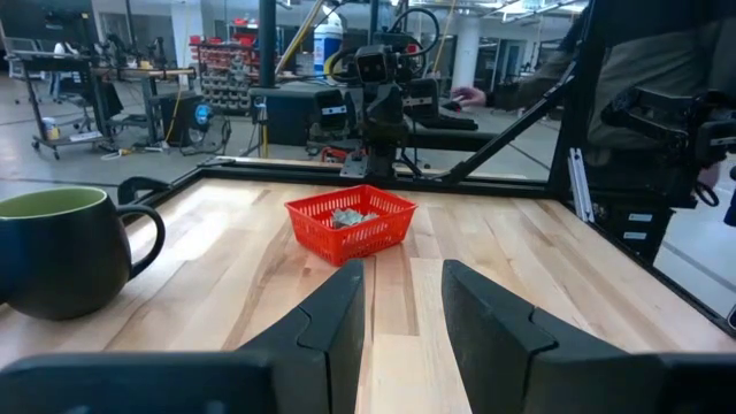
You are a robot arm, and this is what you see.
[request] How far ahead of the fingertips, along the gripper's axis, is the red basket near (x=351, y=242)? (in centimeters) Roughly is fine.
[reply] 30 centimeters
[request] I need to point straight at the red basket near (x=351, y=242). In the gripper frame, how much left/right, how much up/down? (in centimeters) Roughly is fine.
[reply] left by 3 centimeters, then down by 13 centimeters
